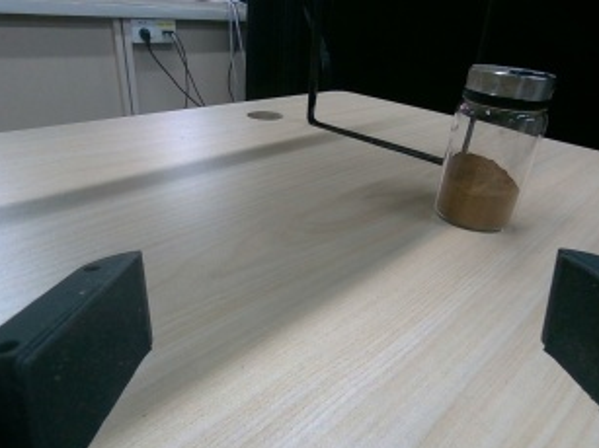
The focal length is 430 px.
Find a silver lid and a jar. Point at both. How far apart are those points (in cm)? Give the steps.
Silver lid: at (494, 80), depth ~ 26.2 cm
Jar: at (500, 121), depth ~ 27.1 cm
Offset across the image ~ 2.4 cm
Depth offset = 27.1 - 26.2 = 0.9 cm
Distance = sqrt(offset across the image**2 + depth offset**2) = sqrt(2.4**2 + 0.9**2) = 2.6 cm
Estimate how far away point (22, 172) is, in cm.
34.2
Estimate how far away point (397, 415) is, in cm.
16.2
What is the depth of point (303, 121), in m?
0.551
